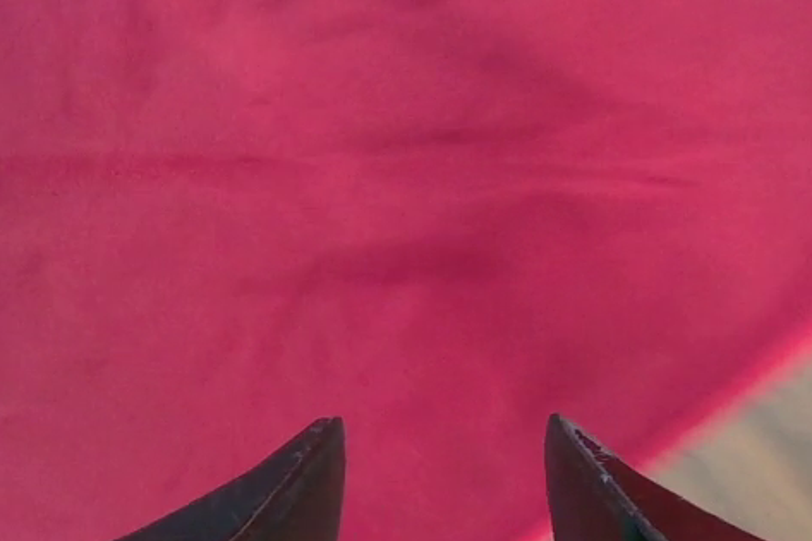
- How far should the end effector advance along its axis to be level with the red cloth located at (442,186)? Tell me briefly.
- Close to 0.078 m.
- How far does the red cloth located at (442,186) sit to either side of the jaws? Reply in plain English.
- Roughly 0.001 m to the left for the red cloth located at (442,186).
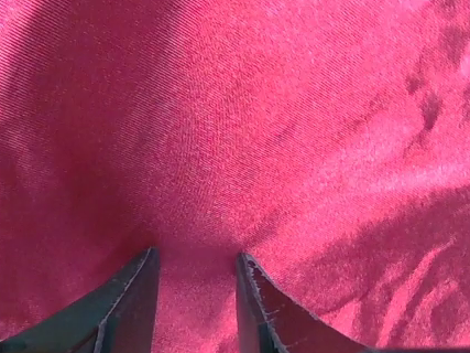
- How far should the end effector advance along its axis to be level with the red cloth located at (324,98)? Tell me briefly.
- Close to 0.031 m.
- How far does the red cloth located at (324,98) sit to either side of the jaws? Reply in plain English.
- Roughly 0.042 m to the right for the red cloth located at (324,98).
